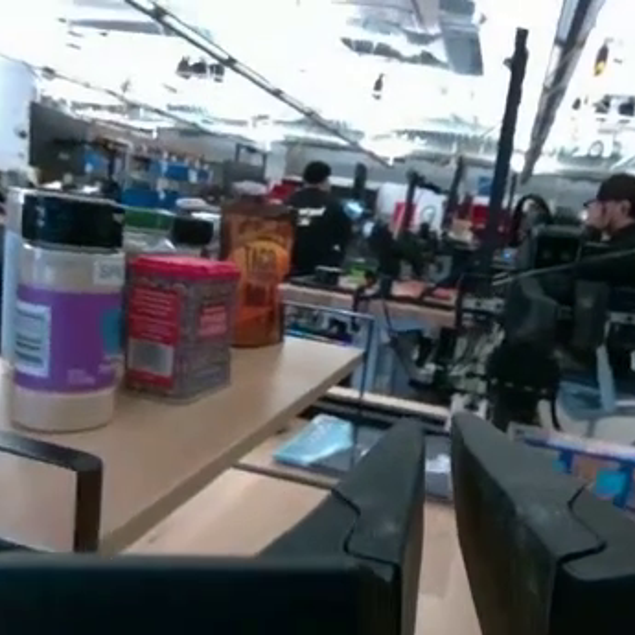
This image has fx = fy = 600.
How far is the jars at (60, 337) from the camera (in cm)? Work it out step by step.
Actual span ≈ 11.5 cm
Endpoints: (58, 432), (65, 194)
Span in the image = √((65 - 58)² + (432 - 194)²) = 238 px
Distance = focal length × actual span / span in the image = 600 × 11.5 / 238 = 29.0 cm
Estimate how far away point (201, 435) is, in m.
0.315
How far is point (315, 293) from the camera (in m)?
2.471
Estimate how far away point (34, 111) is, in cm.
443.3
